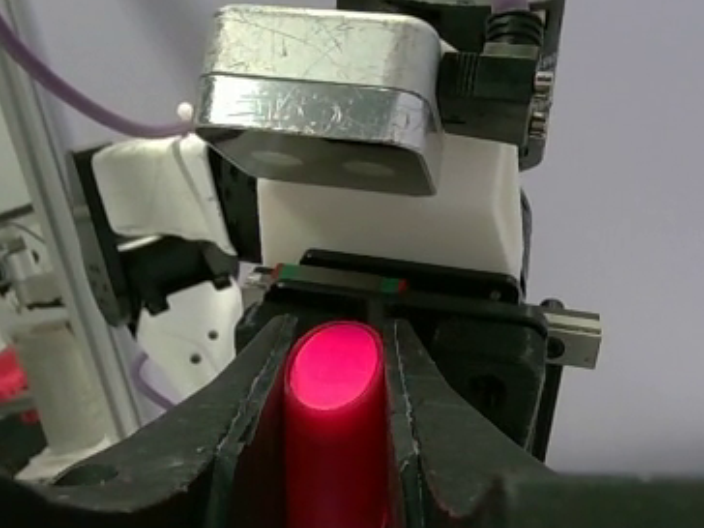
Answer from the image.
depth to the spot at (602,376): 72.2 centimetres
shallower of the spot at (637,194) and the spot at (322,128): the spot at (322,128)
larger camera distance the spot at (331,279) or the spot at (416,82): the spot at (331,279)
